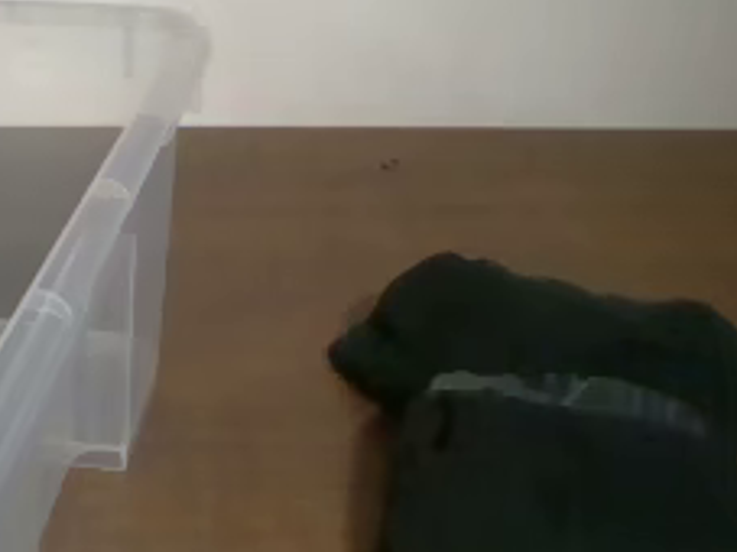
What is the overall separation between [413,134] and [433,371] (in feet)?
0.896

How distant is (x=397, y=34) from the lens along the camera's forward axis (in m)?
0.618

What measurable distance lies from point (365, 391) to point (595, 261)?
16.1 cm

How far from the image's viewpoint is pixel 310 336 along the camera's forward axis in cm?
44.2

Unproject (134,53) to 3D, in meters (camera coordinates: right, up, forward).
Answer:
(-0.081, 0.077, 0.355)

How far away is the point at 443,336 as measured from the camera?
0.397 m

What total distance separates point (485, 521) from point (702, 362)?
0.391ft

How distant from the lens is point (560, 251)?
0.525 m

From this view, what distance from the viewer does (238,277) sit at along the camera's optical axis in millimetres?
476

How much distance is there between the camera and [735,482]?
345 millimetres

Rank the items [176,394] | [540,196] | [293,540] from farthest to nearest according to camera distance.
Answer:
[540,196]
[176,394]
[293,540]

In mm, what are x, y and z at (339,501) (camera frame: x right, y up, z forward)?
(-11, -75, 359)

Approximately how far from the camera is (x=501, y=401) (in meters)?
0.360

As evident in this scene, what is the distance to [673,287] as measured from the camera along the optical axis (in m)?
0.507

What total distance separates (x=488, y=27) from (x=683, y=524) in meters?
0.368

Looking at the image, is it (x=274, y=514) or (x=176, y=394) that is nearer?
(x=274, y=514)

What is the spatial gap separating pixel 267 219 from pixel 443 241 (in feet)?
0.283

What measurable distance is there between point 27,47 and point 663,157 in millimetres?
399

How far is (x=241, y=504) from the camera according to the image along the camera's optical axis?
0.351m

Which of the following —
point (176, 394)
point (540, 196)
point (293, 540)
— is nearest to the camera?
point (293, 540)

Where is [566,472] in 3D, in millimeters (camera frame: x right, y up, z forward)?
(58, -59, 337)
